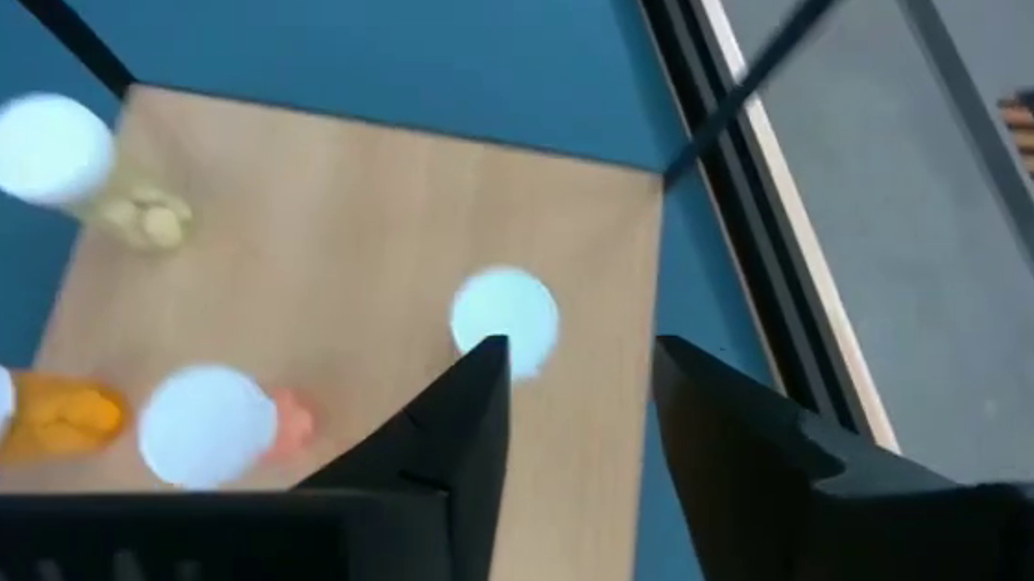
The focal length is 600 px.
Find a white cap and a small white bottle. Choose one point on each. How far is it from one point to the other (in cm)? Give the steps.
White cap: at (207, 415), depth ≈ 13.2 cm
Small white bottle: at (48, 159), depth ≈ 14.1 cm
Gap in the image plane ≈ 7.3 cm
Depth gap = 14.1 − 13.2 = 0.9 cm
Straight-line distance = √(gap in the image plane² + depth gap²) = √(7.3² + 0.9²) = 7.4 cm
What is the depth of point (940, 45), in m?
1.305
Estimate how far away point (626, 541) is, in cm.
19.1
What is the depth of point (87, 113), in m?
0.146
